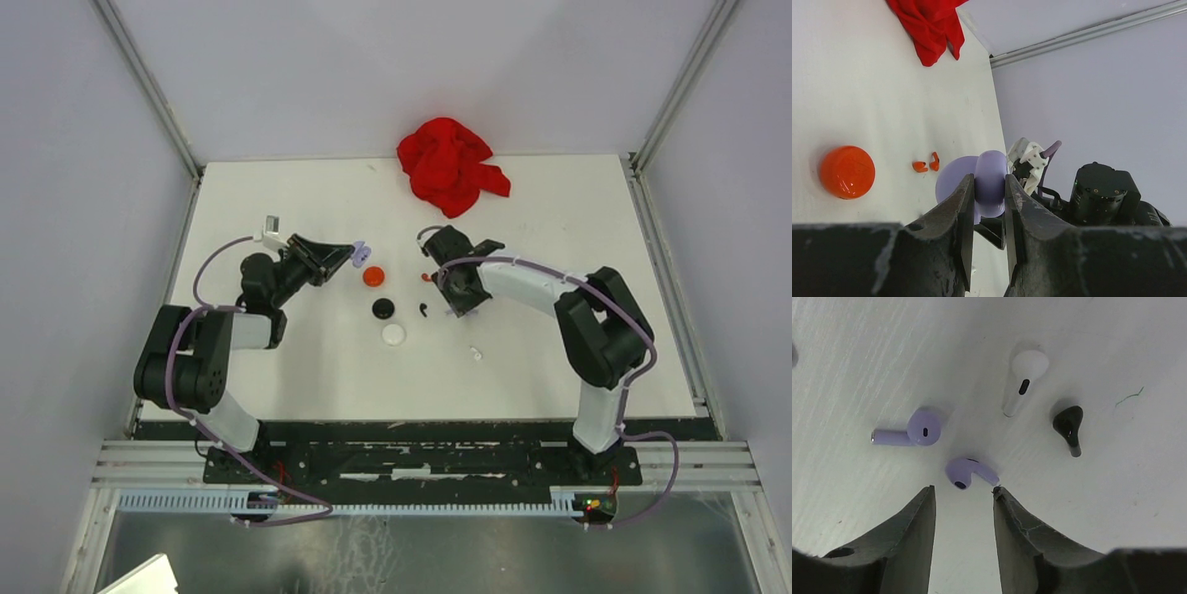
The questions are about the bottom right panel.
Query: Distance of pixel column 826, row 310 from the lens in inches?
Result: 4.6 inches.
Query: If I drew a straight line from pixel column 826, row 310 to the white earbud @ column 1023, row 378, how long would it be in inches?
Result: 3.4 inches.
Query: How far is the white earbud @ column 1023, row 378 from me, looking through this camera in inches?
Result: 5.8 inches.
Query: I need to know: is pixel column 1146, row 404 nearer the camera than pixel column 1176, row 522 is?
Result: Yes.
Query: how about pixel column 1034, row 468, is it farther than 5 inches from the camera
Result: Yes.
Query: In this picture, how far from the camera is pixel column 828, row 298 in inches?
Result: 4.5 inches.
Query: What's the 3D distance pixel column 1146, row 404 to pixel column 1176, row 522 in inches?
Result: 4.6 inches.
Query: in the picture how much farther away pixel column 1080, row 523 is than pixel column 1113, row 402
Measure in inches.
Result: 1.7 inches.
